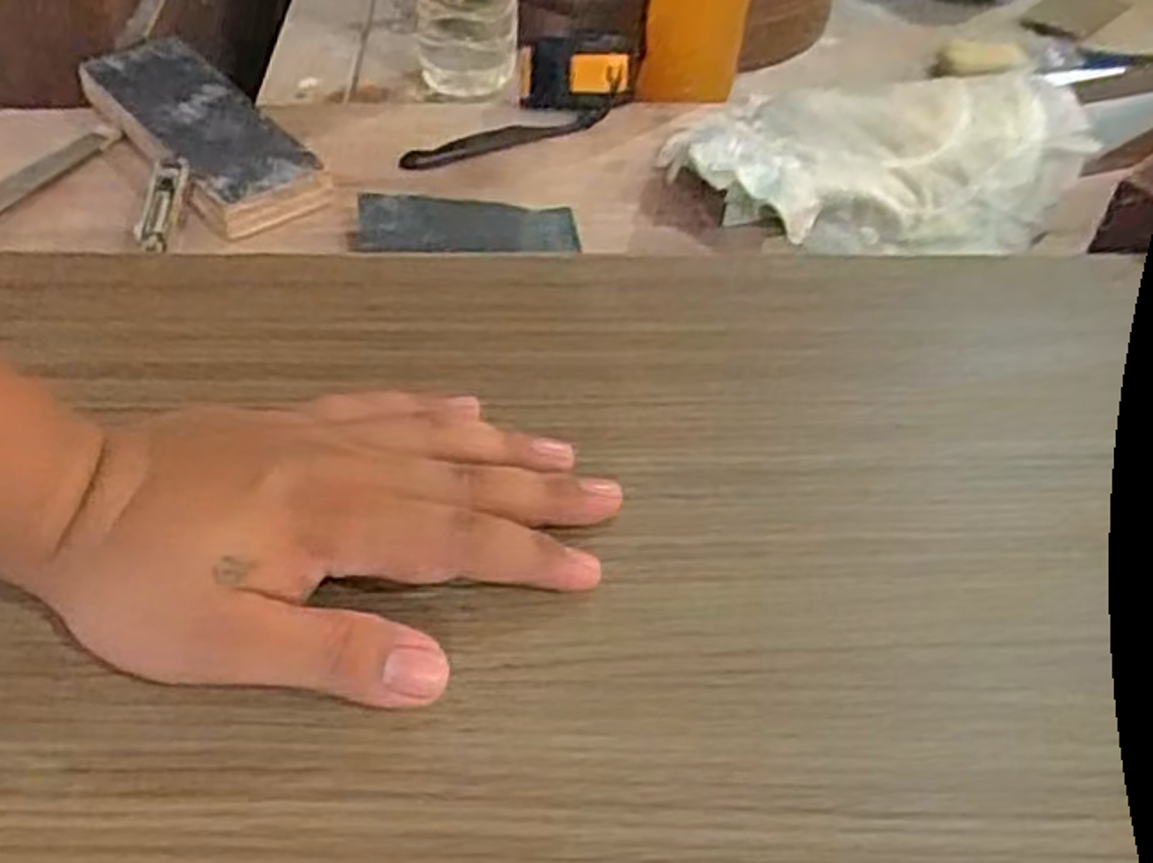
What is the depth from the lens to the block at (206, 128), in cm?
55.2
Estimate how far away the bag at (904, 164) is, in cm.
49.5
